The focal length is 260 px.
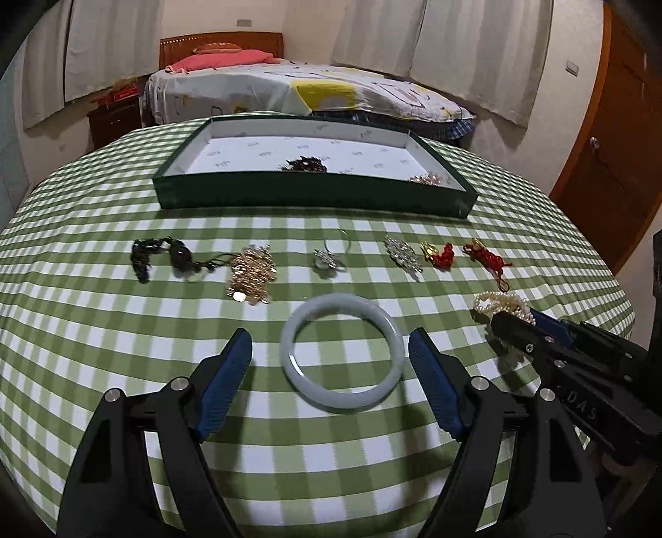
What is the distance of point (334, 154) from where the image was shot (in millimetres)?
322

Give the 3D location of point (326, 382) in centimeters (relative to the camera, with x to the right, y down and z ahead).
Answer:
(-0.3, 6.0, 12.3)

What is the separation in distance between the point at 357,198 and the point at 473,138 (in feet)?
5.59

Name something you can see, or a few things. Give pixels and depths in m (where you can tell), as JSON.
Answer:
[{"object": "green tray", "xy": [315, 195], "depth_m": 0.218}, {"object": "bed", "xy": [310, 91], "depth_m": 0.519}, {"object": "crystal brooch", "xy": [401, 253], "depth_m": 0.199}, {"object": "silver ring", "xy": [329, 257]}, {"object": "black cord pendant", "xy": [181, 256]}, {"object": "pale jade bangle", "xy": [341, 351]}]

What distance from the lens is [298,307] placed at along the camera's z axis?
0.15 metres

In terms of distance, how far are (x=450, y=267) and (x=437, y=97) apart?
1.51m

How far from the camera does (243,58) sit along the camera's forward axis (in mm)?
1469

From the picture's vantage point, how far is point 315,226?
210 mm

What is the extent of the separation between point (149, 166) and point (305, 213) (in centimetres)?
24.4

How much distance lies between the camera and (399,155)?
0.36 meters

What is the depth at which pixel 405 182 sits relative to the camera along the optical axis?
0.712 ft

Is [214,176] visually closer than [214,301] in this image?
No

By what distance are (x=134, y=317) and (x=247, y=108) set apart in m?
0.70

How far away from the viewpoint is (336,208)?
0.760 ft

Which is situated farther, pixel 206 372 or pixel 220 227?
pixel 220 227

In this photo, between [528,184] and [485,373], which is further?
[528,184]

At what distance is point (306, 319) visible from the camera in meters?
0.15

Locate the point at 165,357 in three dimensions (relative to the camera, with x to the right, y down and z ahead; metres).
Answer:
(-0.093, 0.050, 0.114)
